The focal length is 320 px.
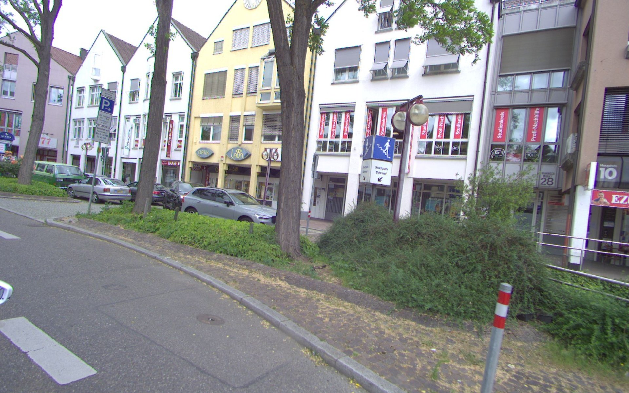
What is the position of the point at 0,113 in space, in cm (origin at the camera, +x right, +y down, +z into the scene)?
(-3751, -1048, 3849)

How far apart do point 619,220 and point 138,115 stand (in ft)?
115

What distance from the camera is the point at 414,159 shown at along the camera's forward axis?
56.1 feet

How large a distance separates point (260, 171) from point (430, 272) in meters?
18.8

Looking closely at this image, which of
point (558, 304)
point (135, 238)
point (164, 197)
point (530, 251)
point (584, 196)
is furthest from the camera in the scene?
point (164, 197)

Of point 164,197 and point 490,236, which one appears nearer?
point 490,236

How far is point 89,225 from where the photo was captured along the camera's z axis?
8753 millimetres

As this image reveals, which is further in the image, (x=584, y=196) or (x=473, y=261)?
(x=584, y=196)

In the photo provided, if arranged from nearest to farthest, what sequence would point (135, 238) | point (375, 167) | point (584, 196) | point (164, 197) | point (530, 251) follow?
point (530, 251), point (135, 238), point (375, 167), point (584, 196), point (164, 197)

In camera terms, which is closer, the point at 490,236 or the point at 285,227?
the point at 490,236

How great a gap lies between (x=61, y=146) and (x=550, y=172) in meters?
48.9

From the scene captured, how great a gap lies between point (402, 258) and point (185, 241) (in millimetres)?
4624

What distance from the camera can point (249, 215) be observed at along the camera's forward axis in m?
11.9

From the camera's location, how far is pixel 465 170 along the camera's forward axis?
15884mm

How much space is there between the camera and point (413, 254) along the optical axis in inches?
229

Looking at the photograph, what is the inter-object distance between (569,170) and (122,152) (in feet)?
113

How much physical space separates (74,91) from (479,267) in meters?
45.4

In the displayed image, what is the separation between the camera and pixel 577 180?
1182 cm

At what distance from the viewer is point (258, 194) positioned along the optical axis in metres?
25.8

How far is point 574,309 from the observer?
4.24m

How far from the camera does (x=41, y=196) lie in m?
15.4

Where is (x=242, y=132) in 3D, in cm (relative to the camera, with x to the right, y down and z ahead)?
(-530, -511, 2340)

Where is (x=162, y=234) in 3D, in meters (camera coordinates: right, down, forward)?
(-3.77, 0.69, 7.95)
